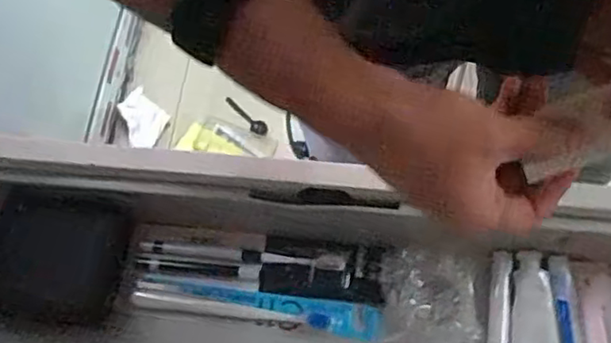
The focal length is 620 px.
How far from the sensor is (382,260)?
1.773ft

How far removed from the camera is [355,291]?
53.6cm

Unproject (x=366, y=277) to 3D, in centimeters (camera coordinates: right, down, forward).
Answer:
(5.3, 9.2, 53.9)

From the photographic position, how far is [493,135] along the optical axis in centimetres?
31.3

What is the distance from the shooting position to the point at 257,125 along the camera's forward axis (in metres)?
1.266

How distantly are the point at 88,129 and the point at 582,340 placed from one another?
925 millimetres

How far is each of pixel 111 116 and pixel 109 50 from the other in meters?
0.132

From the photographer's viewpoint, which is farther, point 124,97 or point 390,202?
point 124,97

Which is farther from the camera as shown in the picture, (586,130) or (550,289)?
(550,289)

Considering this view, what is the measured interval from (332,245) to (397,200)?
0.298ft

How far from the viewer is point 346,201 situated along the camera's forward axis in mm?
506

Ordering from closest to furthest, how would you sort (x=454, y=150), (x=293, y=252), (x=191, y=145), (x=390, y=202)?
(x=454, y=150) < (x=390, y=202) < (x=293, y=252) < (x=191, y=145)

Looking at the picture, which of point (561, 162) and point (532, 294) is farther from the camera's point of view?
point (532, 294)

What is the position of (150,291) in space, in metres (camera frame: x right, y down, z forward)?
(-0.135, 0.105, 0.555)

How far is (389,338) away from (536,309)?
12.6 centimetres

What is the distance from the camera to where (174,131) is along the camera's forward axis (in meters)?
1.283

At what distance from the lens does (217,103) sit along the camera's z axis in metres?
1.309

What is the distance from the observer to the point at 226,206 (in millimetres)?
569

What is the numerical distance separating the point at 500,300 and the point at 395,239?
0.102 metres

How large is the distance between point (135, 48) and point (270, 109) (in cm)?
33.8

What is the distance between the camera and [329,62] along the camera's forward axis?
32.4cm

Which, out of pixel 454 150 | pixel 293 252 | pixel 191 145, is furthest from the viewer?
pixel 191 145

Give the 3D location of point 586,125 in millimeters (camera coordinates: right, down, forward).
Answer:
(151, -25, 327)
